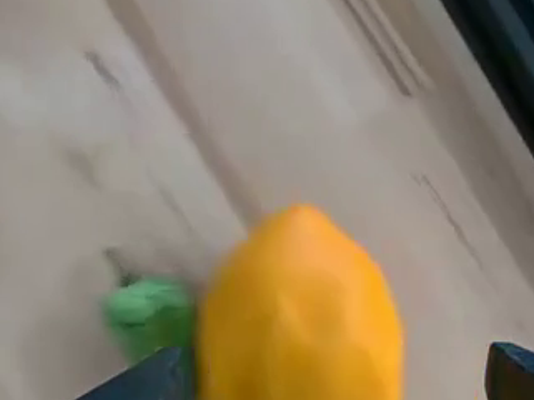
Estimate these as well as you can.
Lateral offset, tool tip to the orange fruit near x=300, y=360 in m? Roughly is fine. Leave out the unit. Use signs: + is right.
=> -0.01
